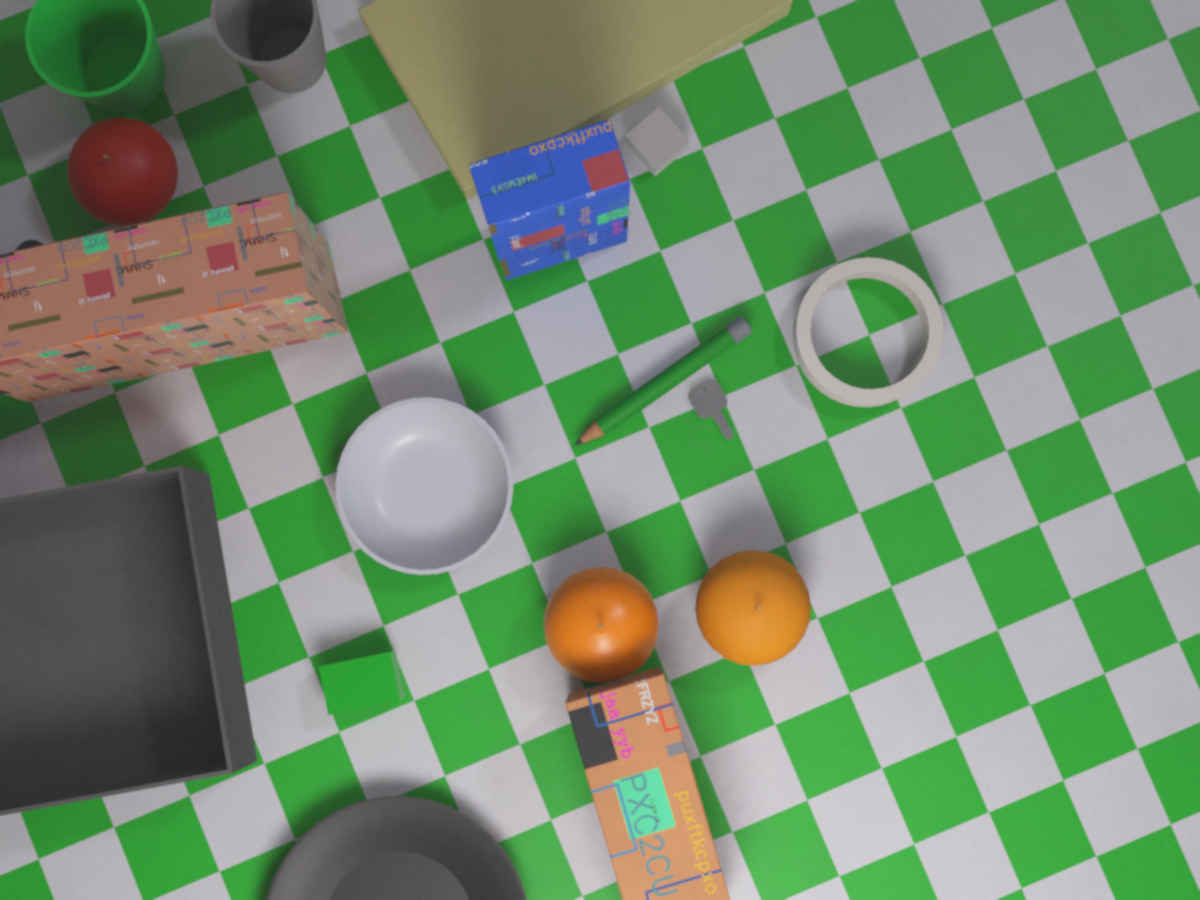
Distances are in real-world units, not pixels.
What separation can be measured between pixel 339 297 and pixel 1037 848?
0.57 metres

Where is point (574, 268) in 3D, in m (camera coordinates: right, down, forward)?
(-0.017, -0.119, 1.192)

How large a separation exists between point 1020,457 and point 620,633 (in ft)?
0.95

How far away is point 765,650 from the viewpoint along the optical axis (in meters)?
1.12

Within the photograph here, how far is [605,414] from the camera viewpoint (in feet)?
3.85

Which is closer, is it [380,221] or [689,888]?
[689,888]

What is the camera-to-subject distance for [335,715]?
1.17m

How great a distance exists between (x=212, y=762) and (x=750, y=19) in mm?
590

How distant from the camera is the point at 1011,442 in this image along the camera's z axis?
1.18 metres

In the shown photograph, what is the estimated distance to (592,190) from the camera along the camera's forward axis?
1015 mm

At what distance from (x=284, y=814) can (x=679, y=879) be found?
0.874ft

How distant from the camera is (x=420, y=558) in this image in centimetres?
116.3

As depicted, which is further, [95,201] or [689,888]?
[95,201]

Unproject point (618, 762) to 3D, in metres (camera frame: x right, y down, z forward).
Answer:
(0.011, 0.185, 1.079)

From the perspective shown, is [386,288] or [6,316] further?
[386,288]

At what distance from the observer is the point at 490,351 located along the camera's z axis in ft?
3.90

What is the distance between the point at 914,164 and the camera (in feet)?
3.92

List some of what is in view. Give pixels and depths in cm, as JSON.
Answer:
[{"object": "box", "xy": [555, 199], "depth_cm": 101.5}]
